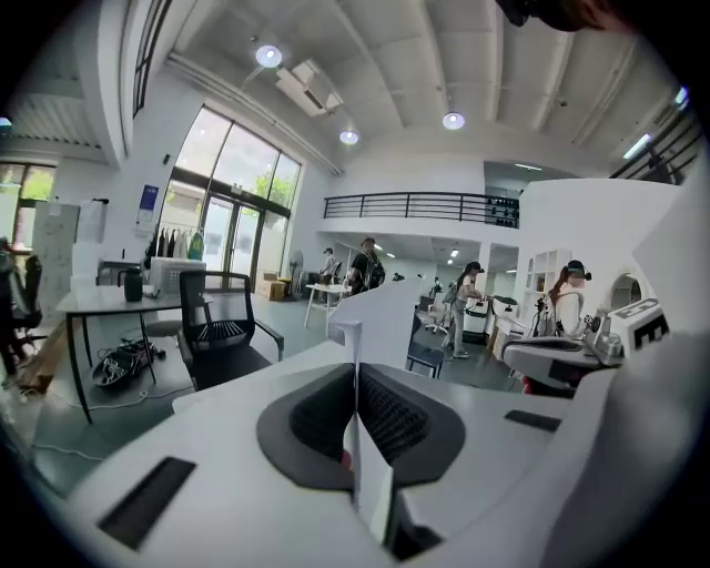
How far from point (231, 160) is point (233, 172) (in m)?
0.373

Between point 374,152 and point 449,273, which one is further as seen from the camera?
point 449,273

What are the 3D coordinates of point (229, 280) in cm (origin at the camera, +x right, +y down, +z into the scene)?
(-96.7, 0.1, 112.9)

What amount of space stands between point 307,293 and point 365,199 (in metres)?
4.036

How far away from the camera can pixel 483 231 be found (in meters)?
3.940

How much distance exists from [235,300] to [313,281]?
479.2cm

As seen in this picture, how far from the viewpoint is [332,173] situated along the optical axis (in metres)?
6.601

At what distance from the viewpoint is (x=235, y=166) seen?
370.7 centimetres

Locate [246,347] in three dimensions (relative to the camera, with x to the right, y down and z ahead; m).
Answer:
(-0.867, 0.550, 1.174)

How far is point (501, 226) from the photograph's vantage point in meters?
3.672

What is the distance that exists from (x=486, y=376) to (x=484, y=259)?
3.215m

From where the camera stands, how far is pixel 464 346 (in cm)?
312.2

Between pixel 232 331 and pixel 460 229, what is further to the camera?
pixel 460 229

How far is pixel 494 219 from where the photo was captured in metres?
4.036

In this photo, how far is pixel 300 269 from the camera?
5.332 m

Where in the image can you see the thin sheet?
(391, 322)

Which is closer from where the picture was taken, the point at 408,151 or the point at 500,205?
the point at 500,205

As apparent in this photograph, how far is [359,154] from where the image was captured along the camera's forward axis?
5948 mm
